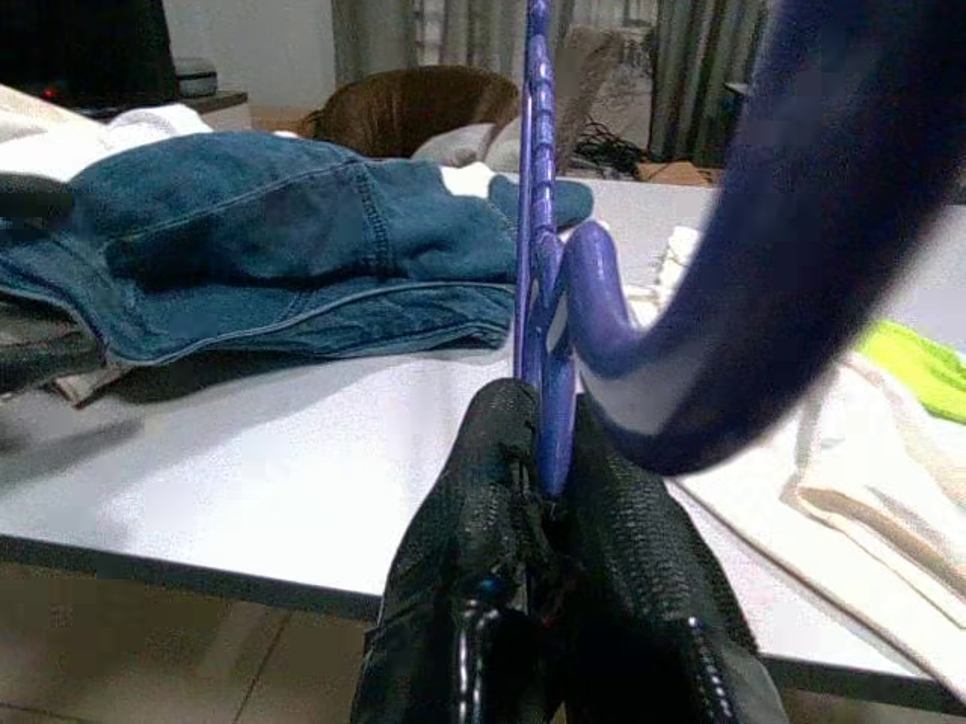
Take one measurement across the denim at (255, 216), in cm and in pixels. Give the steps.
Actual size ≈ 12.6 cm
Endpoints: (252, 133), (260, 348)
Apparent size = √((260 − 252)² + (348 − 133)²) = 215 px
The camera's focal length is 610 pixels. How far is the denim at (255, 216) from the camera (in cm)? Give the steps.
Depth = focal length × actual size / apparent size = 610 × 12.6 / 215 = 35.7 cm
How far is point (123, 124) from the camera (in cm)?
40.6
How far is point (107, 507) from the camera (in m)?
0.26
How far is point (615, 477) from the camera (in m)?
0.07
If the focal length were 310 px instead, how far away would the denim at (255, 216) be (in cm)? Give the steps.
Depth = focal length × actual size / apparent size = 310 × 12.6 / 215 = 18.2 cm
